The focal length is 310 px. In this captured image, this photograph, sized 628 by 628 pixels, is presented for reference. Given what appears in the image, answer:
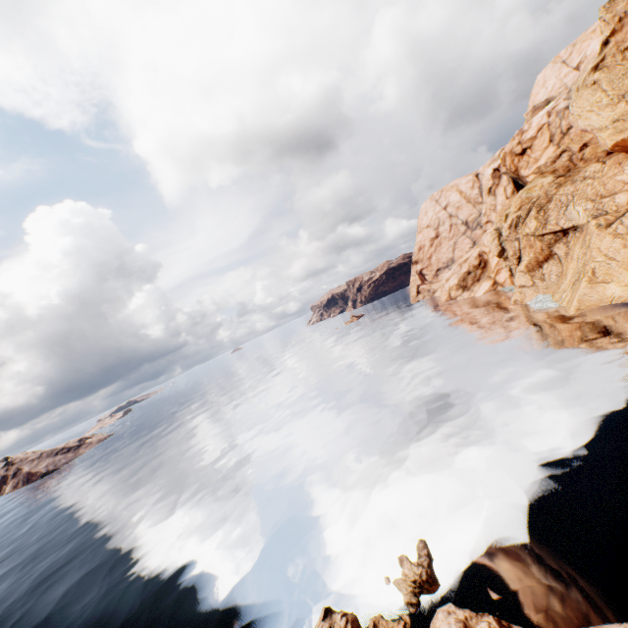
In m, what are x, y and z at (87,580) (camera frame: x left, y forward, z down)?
(19.40, 26.94, 22.85)

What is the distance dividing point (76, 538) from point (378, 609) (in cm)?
4170

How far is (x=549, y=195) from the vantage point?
145ft

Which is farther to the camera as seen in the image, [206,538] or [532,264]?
[532,264]

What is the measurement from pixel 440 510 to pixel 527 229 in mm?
43029

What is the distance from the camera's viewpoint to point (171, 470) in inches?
1794

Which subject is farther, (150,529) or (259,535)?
(150,529)

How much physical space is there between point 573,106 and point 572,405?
42154 mm

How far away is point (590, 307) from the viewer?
108ft

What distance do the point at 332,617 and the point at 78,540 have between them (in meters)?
38.7

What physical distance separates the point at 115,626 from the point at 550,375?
34990mm

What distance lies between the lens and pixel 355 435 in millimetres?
29969

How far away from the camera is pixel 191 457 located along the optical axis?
4694 cm

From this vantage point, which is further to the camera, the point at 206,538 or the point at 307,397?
the point at 307,397

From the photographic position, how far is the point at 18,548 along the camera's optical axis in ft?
144

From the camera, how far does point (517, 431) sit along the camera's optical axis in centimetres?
2031

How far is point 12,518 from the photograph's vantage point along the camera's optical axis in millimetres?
62906

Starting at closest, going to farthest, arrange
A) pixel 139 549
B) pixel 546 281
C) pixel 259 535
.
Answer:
pixel 259 535, pixel 139 549, pixel 546 281

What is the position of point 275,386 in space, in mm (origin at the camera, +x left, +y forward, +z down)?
(8571, 69438, 15949)

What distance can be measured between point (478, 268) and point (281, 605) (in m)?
66.2

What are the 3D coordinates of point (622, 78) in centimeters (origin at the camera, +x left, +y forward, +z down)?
(-3335, 3394, -2540)

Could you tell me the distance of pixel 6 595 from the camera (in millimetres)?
31328

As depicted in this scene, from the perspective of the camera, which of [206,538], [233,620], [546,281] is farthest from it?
[546,281]
